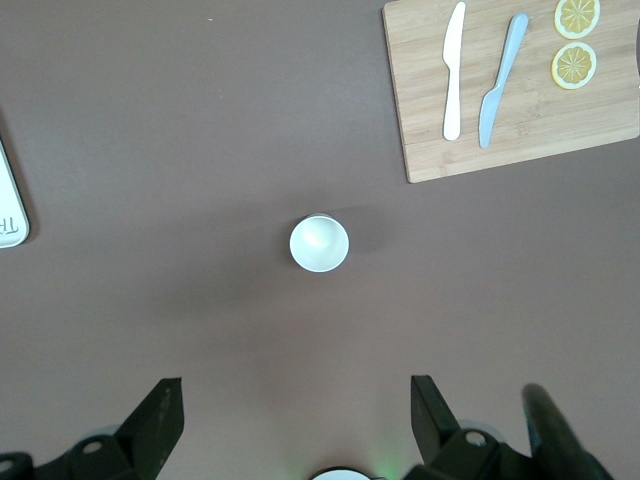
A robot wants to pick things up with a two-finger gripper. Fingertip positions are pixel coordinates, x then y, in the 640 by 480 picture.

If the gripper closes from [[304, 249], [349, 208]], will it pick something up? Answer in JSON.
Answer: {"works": false, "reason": "slips"}

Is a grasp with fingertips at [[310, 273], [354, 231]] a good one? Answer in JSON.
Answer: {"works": true}

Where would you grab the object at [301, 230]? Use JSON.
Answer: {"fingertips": [[287, 242], [350, 242]]}

